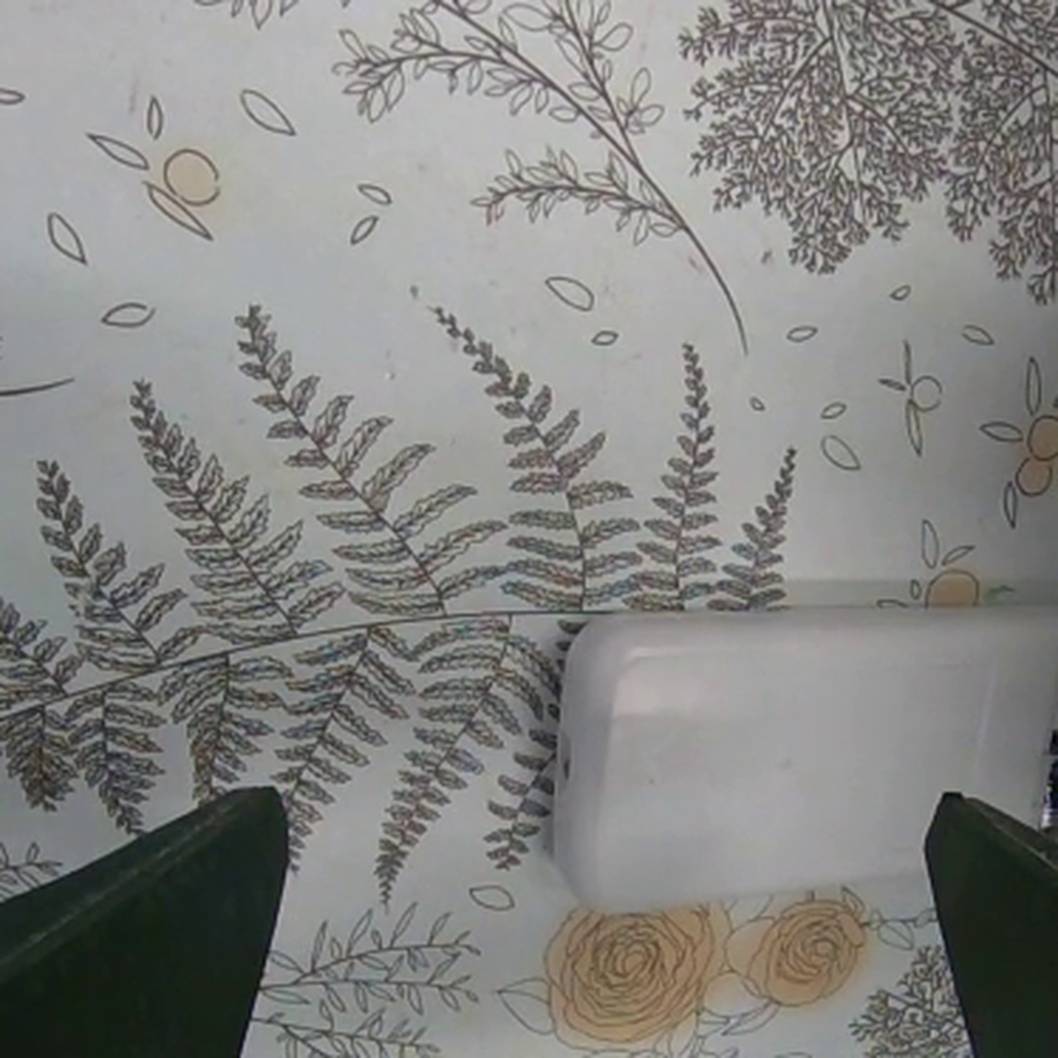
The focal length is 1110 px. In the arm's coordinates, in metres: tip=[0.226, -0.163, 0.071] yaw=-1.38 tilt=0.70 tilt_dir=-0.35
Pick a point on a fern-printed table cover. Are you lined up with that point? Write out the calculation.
Fern-printed table cover: at (233, 369)
Where the gripper would land if lowered vertically: (488, 708)
Offset right in the picture ~ -0.037 m
Offset up in the picture ~ 0.059 m
Picture right, in the arm's axes = (cos(yaw), sin(yaw)) = (cos(-1.38), sin(-1.38)) = (0.190, -0.982)
Picture up, in the arm's axes = (-sin(yaw), cos(yaw)) = (0.982, 0.190)
Move = offset right * picture right + offset up * picture up = -0.037 * (0.190, -0.982) + 0.059 * (0.982, 0.190) = (0.051, 0.048) m
Target = tip + move = (0.226, -0.163) + (0.051, 0.048) = (0.277, -0.115) m
Distance to move = sqrt(0.051**2 + 0.048**2) = 0.070 m
Lined up (within 0.02 m)? 0.070 >= 0.02, so no
